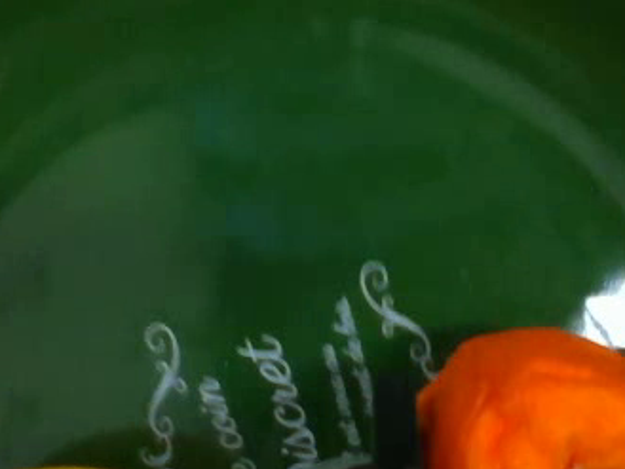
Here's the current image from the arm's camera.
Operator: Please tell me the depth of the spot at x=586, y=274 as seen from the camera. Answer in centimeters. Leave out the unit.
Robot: 23.6
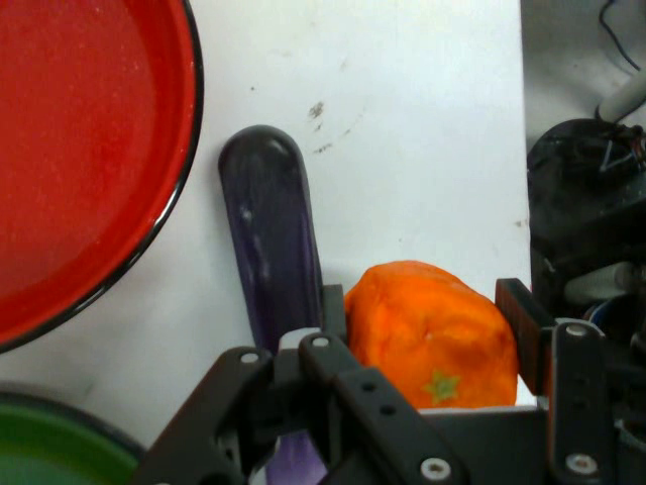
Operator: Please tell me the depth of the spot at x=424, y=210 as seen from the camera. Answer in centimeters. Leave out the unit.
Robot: 28.2
